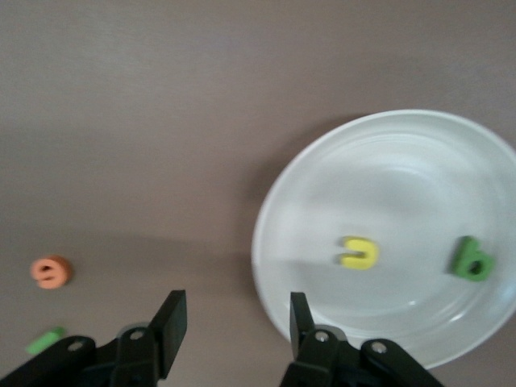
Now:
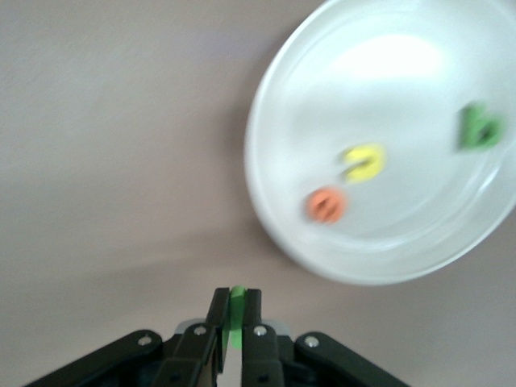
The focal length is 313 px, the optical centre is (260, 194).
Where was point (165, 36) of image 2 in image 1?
[232, 87]
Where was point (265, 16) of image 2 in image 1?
[320, 102]
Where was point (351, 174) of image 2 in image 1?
[345, 259]
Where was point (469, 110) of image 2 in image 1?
[466, 242]
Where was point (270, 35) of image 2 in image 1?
[318, 119]
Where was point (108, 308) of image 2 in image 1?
[84, 293]
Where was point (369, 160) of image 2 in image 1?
[363, 255]
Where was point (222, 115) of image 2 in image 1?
[253, 167]
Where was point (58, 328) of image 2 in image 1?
[32, 294]
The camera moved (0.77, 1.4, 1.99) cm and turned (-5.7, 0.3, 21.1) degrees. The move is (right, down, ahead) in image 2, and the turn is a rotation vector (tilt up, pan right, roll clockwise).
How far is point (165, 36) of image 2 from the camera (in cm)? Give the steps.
Match in image 1: (232, 87)
Lens distortion: small
Without the rotation = (232, 87) rotated by (5.7, -0.3, -21.1) degrees = (185, 70)
Parallax in y = 70 - 36 = 34 px
Pixels from centre = 70 - 194 = -124 px
Depth = (focal length * move down - pixels from centre * move ahead) / parallax = (313 * 1.4 - (-124) * 1.99) / 34 = (438.2 - (-246.76)) / 34 = 684.96 / 34 = 20.1 cm
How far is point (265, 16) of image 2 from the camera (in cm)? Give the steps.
Match in image 1: (320, 102)
Lens distortion: small
Without the rotation = (320, 102) rotated by (5.7, -0.3, -21.1) degrees = (276, 52)
Parallax in y = 52 - 16 = 36 px
Pixels from centre = 52 - 194 = -142 px
Depth = (focal length * move down - pixels from centre * move ahead) / parallax = (313 * 1.4 - (-142) * 1.99) / 36 = (438.2 - (-282.58)) / 36 = 720.78 / 36 = 20.0 cm
